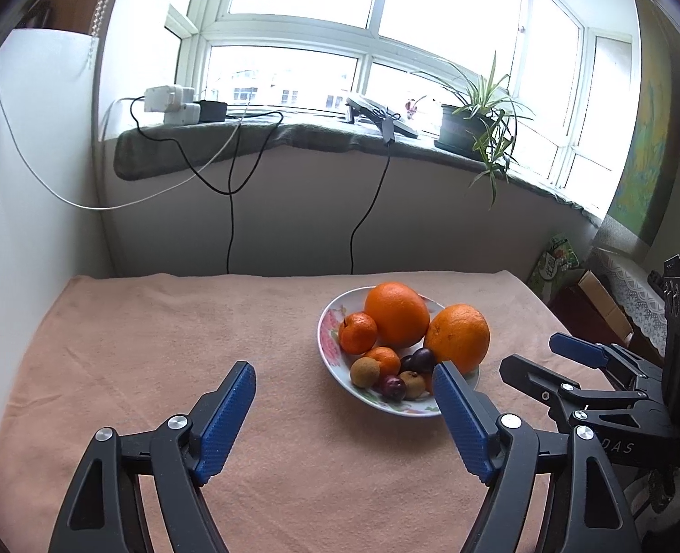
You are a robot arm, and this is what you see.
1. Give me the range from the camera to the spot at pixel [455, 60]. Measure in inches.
40.7 in
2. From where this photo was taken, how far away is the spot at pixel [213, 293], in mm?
332 mm
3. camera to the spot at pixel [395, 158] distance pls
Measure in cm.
47.9 cm
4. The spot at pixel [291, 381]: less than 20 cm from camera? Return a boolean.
False
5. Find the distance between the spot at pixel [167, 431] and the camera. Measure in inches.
2.5 in
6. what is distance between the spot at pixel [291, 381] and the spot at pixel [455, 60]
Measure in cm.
157.5 cm
